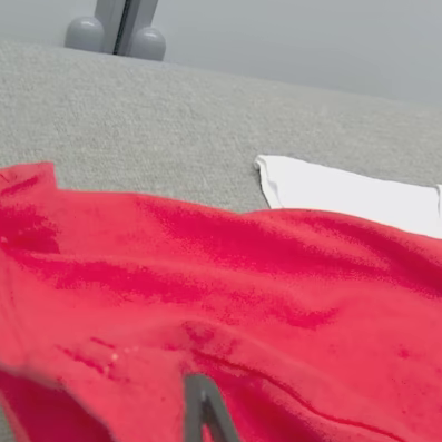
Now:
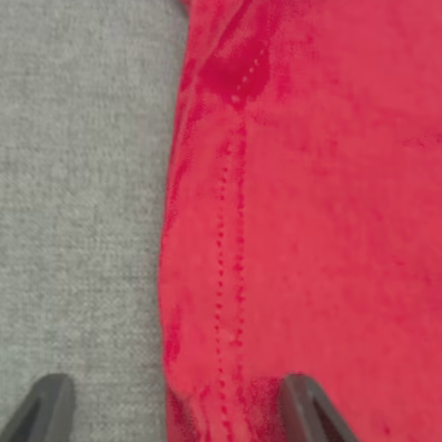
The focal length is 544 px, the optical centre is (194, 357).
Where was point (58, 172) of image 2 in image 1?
out of view
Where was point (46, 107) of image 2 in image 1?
out of view
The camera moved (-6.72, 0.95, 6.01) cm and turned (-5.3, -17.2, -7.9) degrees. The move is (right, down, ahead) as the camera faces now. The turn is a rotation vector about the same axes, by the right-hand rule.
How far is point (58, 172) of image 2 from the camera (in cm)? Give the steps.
Match in image 1: out of view, so can't triangulate
Estimated depth ~ 11.9 cm
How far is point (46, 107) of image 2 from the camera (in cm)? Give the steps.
Match in image 1: out of view, so can't triangulate
Estimated depth ~ 12.7 cm
